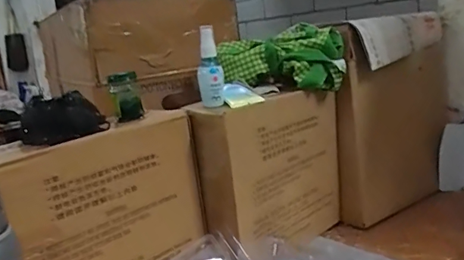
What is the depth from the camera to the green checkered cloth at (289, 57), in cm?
76.9
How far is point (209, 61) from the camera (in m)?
0.627
